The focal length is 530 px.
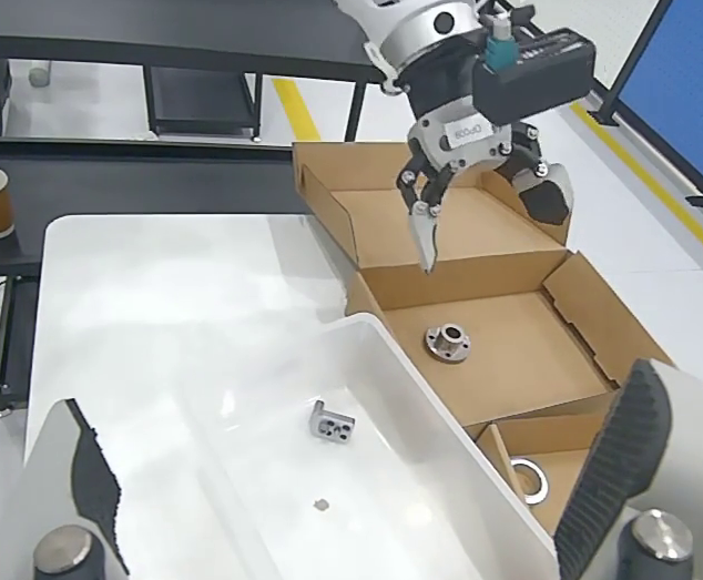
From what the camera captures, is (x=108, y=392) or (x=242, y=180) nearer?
(x=108, y=392)

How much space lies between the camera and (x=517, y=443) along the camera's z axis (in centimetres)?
52.3

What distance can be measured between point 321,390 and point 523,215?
383 mm

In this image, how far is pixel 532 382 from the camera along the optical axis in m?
0.587

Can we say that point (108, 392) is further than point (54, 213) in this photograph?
No

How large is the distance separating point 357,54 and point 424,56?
0.407 meters

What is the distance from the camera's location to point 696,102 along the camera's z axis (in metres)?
1.988

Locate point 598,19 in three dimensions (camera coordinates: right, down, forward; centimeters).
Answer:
(110.0, -120.6, 240.7)

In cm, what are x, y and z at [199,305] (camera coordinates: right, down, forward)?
(-16.0, 2.1, 56.7)

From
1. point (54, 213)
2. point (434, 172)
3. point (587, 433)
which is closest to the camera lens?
point (434, 172)

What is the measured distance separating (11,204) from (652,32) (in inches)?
92.15

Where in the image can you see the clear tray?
(258, 526)

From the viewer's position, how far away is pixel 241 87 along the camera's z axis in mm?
1863

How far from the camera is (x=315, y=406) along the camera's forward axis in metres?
0.494

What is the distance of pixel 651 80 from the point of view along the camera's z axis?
7.087ft

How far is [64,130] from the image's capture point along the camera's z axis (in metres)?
1.691

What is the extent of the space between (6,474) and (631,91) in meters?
2.508

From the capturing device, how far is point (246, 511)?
429 millimetres
